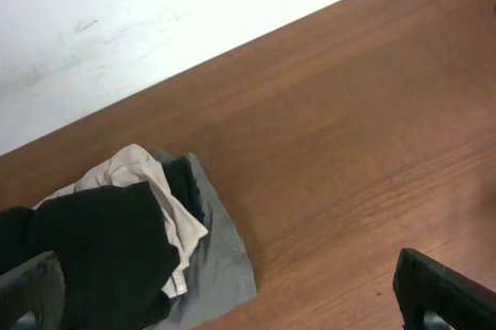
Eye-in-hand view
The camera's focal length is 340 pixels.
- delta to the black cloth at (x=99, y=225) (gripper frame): 13.6cm left; 15.7cm down; 21.2cm forward
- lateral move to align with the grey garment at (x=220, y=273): 1.4cm left
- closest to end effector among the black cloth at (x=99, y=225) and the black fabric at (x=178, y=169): The black cloth
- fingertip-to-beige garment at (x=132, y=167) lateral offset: 12.1cm left
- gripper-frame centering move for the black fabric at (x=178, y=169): 7.8cm left; 17.6cm down
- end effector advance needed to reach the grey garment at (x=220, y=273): 23.8cm
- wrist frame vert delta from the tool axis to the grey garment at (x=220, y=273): 25.0cm down
